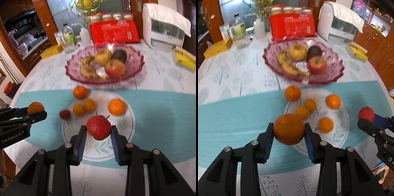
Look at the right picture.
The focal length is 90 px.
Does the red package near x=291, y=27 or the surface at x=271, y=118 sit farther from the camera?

The red package near x=291, y=27

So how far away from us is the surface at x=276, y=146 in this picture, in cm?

Approximately 20.0 cm

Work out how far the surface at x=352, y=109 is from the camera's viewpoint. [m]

Approximately 0.282 m

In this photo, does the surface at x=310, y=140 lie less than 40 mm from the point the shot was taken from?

No

